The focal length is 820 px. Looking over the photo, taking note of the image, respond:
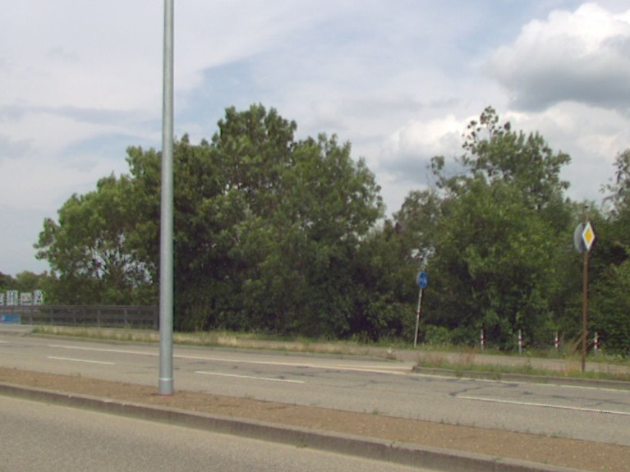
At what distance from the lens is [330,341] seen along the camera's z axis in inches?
1288

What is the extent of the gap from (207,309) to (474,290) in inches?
451

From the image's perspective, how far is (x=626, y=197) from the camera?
121 feet

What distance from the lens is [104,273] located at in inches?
1834

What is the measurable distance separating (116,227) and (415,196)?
15.0 m

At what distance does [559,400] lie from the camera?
12.1 m

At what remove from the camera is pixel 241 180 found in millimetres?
36664

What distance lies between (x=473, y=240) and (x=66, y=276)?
70.0 ft

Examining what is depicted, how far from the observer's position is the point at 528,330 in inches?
1215

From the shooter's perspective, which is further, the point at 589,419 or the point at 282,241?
the point at 282,241

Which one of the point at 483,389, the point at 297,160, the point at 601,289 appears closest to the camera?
the point at 483,389

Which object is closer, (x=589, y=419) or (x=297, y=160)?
(x=589, y=419)

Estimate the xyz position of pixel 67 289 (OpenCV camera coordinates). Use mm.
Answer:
(-13147, 2764, 43224)

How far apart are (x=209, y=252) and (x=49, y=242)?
10903 mm

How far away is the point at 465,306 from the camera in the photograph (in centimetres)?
3196

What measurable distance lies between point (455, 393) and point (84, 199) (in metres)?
34.7

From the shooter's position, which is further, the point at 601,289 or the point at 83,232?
the point at 83,232

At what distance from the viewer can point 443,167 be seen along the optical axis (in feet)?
151

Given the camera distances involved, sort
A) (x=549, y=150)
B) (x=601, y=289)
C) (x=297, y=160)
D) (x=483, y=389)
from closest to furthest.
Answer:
1. (x=483, y=389)
2. (x=601, y=289)
3. (x=297, y=160)
4. (x=549, y=150)

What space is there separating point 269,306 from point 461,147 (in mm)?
19959

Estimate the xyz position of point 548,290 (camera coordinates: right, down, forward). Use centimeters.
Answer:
(875, 202, 3083)

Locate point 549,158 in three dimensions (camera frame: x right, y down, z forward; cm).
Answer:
(1288, -412, 4559)

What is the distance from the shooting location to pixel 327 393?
40.2ft
